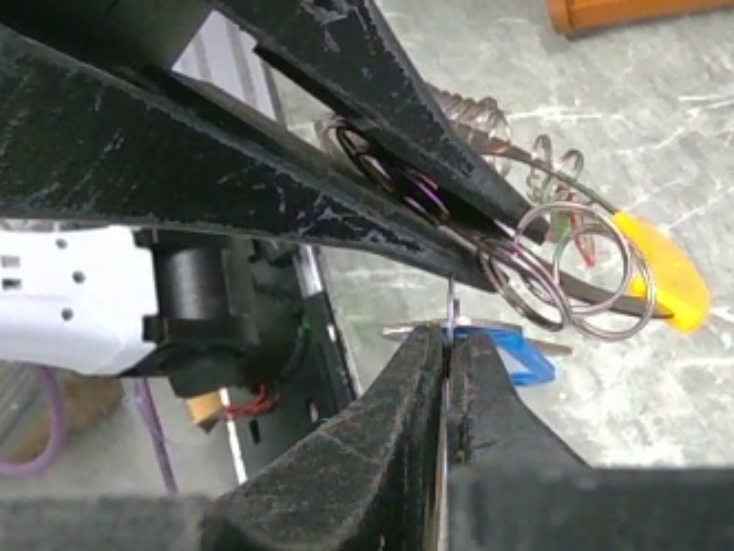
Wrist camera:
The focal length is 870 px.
### Give me the direct distance from the surface at (677,355) to the surface at (224,268).
25.6cm

### what is distance of the surface at (732,200) to the camera
48.4cm

### From where this photo was taken, how far away is the surface at (310,49)?
12.1cm

### I'd like the distance from the camera to the surface at (113,441).
63.8cm

### Relative to the camera, is the surface at (401,27) nearer than the surface at (224,268)?
no

